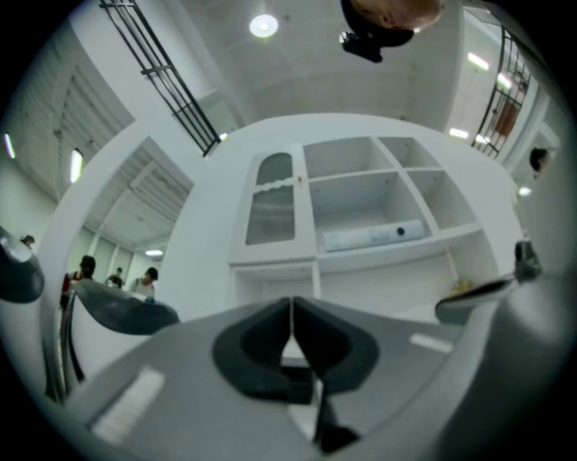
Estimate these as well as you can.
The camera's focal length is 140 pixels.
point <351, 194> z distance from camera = 23.1in
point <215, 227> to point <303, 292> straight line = 29.4in
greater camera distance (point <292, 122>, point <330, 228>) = Point <292, 122>
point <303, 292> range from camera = 21.5in
